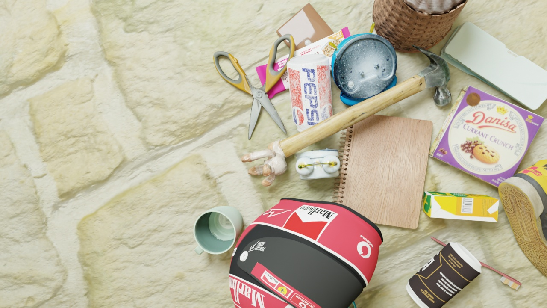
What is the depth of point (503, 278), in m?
0.750
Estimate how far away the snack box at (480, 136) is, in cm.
72.8
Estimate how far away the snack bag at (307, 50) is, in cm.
77.0
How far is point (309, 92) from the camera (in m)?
0.700
